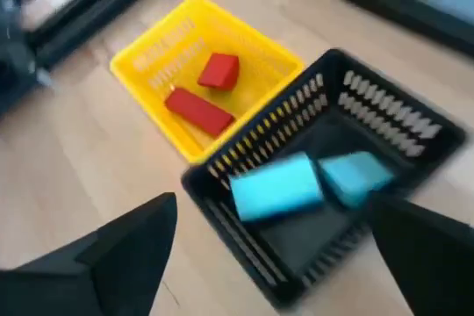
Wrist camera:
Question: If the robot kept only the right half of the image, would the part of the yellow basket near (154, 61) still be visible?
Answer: no

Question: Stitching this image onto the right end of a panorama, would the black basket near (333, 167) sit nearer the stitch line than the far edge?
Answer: no

